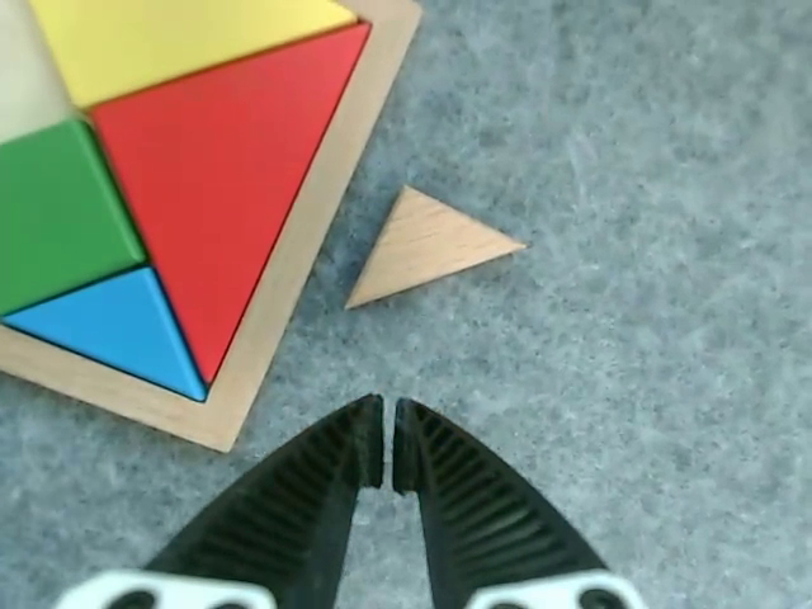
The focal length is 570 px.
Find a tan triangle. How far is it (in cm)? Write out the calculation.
Position in the image: (429, 241)
Edge pixels: (404, 187), (436, 278)
Apparent size = sqrt((436 - 404)^2 + (278 - 187)^2) = 96 px
Real size: about 2.4 cm
Depth = focal length * real size / apparent size = 570 * 2.4 / 96 = 14.2 cm
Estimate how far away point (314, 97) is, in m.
0.137
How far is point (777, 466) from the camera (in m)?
0.162
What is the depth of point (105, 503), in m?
0.144
